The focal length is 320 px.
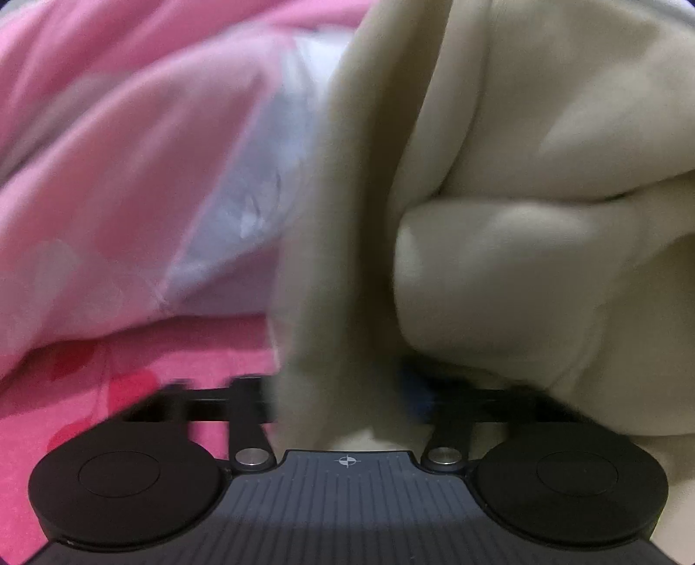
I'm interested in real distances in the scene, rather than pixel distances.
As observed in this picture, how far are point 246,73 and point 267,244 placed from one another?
82 millimetres

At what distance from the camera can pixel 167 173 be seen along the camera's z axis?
12.2 cm

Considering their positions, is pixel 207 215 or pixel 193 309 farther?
pixel 193 309

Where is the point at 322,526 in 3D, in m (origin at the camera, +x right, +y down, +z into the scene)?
(-0.004, 0.041, 0.044)

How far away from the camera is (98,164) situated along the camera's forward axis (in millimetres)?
105

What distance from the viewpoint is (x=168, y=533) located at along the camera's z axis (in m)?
0.04

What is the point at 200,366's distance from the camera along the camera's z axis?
16.0cm

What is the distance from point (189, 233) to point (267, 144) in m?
0.06

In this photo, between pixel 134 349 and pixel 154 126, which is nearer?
pixel 154 126

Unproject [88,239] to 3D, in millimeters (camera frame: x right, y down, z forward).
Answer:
(-128, -24, 120)

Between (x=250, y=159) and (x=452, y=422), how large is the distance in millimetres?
126

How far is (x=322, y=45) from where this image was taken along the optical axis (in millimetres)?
117

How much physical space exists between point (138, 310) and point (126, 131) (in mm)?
97

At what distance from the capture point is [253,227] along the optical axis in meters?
0.14

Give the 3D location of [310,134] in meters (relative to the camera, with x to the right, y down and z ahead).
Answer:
(-0.016, -0.067, 0.129)

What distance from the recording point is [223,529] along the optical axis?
0.04 m

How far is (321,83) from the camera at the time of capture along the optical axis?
121 millimetres

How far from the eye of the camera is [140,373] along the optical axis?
0.15m

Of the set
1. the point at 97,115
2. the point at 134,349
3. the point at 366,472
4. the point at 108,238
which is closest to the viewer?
the point at 366,472

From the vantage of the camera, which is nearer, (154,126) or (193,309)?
(154,126)

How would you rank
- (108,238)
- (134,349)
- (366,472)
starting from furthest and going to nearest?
(134,349)
(108,238)
(366,472)

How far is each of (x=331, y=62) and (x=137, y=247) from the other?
0.418 feet
